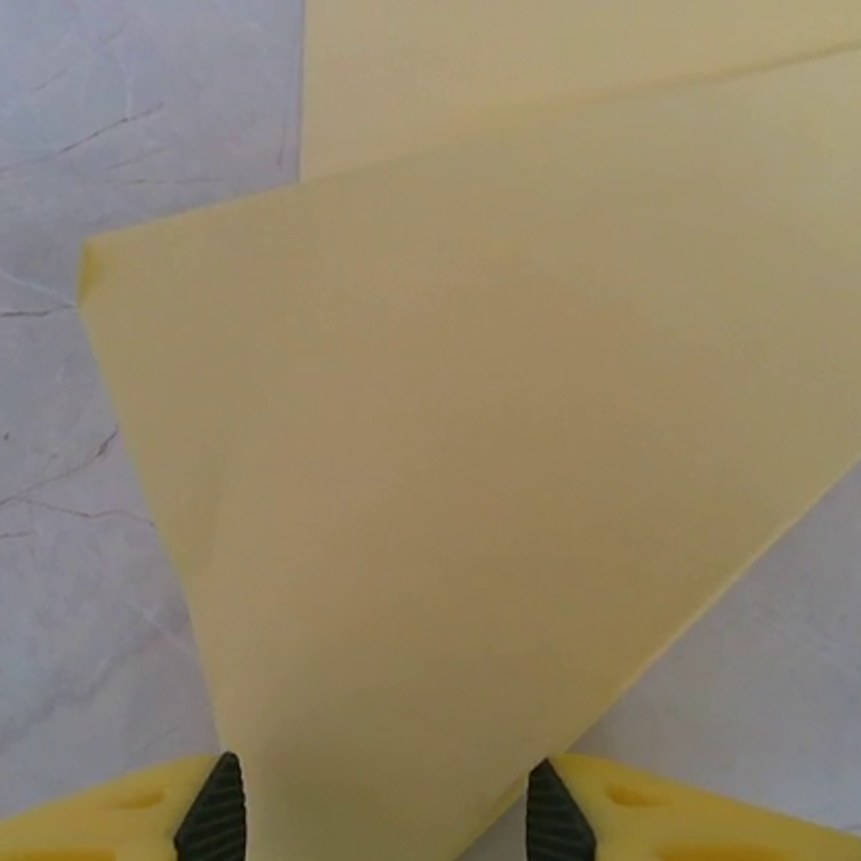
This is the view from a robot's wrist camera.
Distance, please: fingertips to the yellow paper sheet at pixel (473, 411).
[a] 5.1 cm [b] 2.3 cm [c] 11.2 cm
[a]
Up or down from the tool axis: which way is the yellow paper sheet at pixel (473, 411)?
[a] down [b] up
[b]
